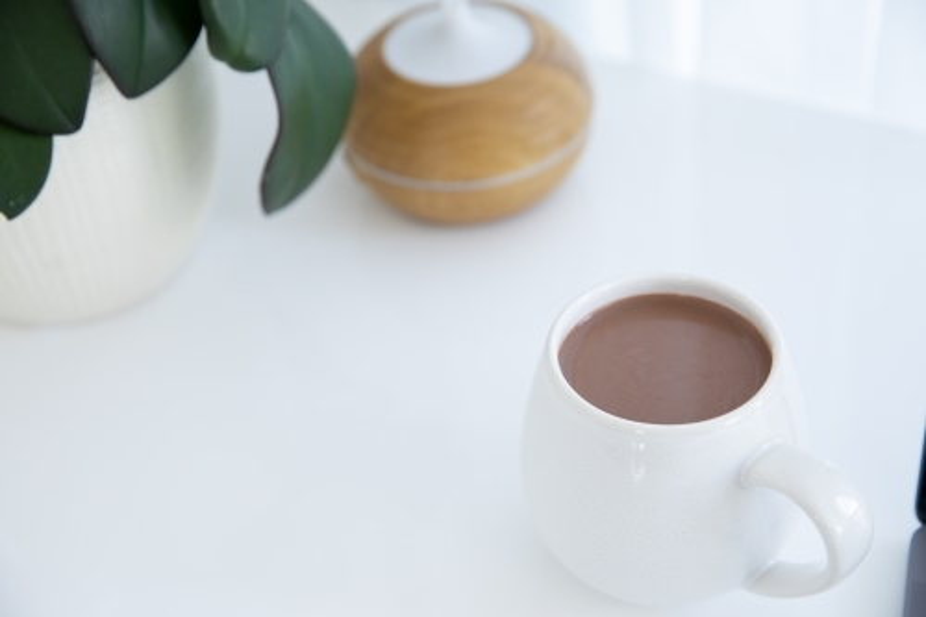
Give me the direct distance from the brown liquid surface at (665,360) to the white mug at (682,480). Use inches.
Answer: About 2.1 inches, straight-line.
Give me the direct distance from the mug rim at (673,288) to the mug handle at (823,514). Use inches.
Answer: About 4.3 inches, straight-line.
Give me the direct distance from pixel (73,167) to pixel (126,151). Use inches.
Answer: About 1.0 inches, straight-line.
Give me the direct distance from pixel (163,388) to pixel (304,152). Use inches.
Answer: About 5.0 inches, straight-line.
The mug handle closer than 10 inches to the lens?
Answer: No
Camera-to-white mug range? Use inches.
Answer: The camera is 22.3 inches from the white mug.
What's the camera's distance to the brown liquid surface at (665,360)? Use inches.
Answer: Estimated at 23.8 inches.
